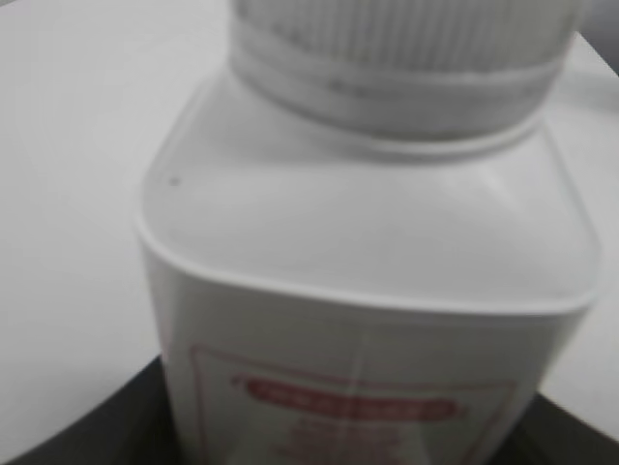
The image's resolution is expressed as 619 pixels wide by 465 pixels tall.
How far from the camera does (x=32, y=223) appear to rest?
0.212m

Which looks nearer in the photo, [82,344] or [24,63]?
[82,344]

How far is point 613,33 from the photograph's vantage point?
2.181ft

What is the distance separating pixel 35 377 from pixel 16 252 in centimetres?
6.3

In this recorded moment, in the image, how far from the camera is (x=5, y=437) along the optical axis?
0.143 meters

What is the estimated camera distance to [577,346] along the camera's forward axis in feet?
0.658

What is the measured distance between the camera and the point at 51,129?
0.271 m

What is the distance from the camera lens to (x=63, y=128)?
10.75 inches

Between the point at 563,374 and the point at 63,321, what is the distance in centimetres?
19.1

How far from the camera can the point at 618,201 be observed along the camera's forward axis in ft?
0.997

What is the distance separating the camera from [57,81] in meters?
0.314

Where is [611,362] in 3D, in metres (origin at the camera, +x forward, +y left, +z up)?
(0.195, -0.123, -0.059)

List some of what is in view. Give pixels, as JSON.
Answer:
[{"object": "ribbed cap", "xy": [406, 34]}, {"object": "bottle", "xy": [368, 291]}]

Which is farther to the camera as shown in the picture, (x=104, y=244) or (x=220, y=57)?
(x=220, y=57)

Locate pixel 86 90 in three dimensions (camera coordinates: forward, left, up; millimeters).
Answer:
(312, 145, 82)

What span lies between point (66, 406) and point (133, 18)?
1.200 feet

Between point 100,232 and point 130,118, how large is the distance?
0.104 meters

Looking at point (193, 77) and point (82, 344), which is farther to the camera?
point (193, 77)
